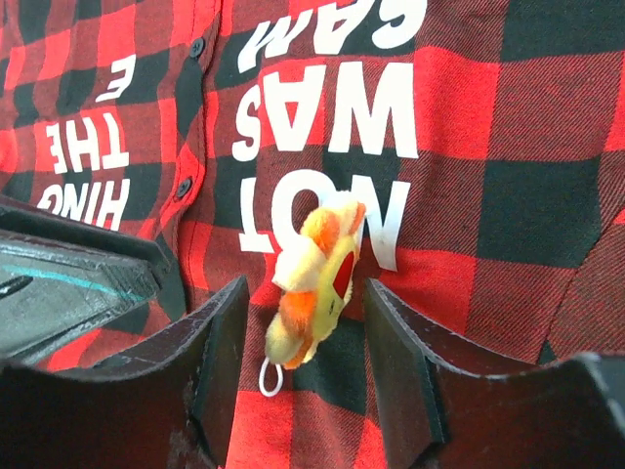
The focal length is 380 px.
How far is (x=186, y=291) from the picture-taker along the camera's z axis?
0.209m

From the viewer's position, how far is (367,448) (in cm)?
14.8

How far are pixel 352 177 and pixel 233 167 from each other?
0.068m

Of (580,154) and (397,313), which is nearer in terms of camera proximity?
(397,313)

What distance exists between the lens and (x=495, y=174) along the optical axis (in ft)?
0.468

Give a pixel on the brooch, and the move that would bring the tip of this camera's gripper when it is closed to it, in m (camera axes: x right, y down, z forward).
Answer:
[317, 279], offset (0.004, -0.006, -0.022)

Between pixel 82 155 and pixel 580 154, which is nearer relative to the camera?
pixel 580 154

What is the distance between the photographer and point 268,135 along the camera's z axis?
179mm

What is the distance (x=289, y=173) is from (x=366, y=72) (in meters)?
0.053

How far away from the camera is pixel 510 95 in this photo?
143 mm

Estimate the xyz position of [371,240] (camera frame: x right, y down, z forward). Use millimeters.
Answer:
(26, 2, 161)

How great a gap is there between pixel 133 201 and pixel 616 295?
0.247 metres

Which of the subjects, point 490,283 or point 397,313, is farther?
point 490,283

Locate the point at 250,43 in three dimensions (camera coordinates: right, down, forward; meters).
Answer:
(-0.032, -0.103, 0.203)

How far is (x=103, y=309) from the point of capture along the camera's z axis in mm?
119

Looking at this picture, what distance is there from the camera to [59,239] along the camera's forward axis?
137mm

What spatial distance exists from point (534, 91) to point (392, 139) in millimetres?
53

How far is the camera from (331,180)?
168 mm
